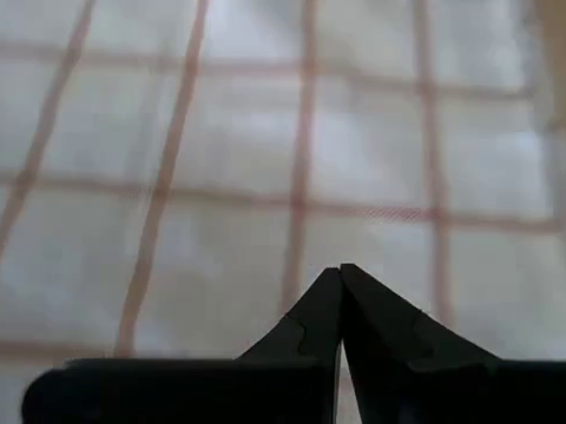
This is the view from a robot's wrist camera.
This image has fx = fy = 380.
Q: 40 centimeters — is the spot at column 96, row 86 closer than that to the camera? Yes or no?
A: yes
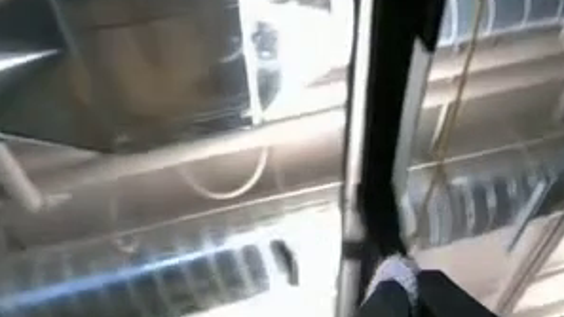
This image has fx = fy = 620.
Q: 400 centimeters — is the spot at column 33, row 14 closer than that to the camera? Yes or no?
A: yes
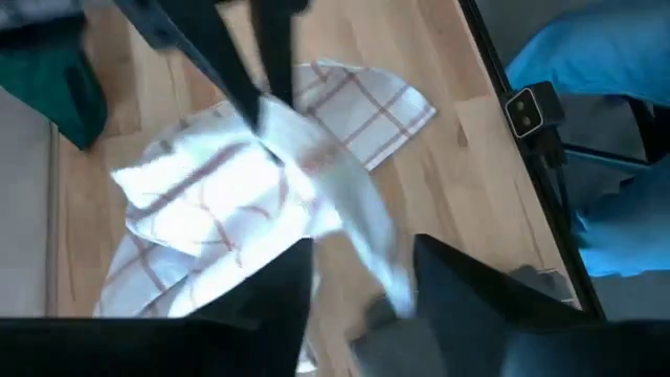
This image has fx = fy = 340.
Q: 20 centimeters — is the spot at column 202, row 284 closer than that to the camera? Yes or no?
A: no
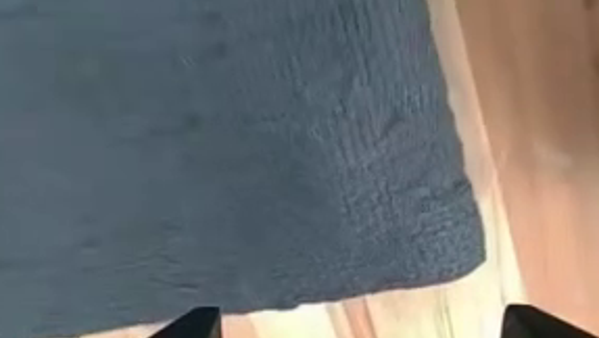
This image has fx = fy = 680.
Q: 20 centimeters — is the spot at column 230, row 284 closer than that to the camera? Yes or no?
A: yes
